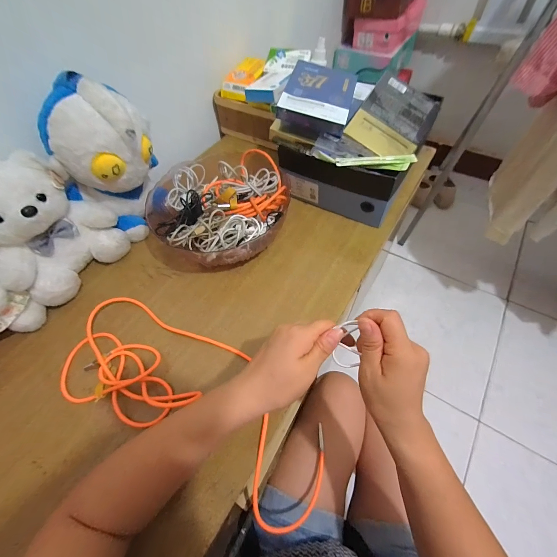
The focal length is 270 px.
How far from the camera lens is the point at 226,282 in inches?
18.86

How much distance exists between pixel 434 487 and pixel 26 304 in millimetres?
580

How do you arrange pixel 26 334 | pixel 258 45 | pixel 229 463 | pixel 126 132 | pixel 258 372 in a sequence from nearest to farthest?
pixel 258 372 < pixel 229 463 < pixel 126 132 < pixel 26 334 < pixel 258 45

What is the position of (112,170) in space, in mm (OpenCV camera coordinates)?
(-252, -164, 404)

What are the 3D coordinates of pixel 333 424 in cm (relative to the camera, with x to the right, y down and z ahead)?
(9.4, 24.9, 45.5)

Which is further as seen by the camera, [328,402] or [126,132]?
[328,402]

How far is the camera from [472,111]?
45.82 inches

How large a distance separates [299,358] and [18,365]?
0.461m

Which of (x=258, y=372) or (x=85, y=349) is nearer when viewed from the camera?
(x=258, y=372)

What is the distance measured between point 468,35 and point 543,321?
1103mm

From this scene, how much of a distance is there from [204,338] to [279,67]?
0.640 m

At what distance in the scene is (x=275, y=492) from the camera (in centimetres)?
42.6

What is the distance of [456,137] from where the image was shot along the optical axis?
125.6cm

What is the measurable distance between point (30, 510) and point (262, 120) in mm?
767

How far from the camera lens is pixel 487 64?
1.049 metres

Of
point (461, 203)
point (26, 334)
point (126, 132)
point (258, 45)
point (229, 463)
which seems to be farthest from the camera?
point (461, 203)

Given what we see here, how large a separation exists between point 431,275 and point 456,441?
0.582 meters

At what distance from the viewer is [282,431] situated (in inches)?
15.28

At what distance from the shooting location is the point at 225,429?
24.8 cm

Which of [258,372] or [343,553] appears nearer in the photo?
[258,372]

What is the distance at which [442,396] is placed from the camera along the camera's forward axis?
0.921m

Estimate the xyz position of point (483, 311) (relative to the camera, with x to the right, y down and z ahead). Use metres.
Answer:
(0.770, 0.125, 0.997)

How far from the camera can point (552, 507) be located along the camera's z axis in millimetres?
704
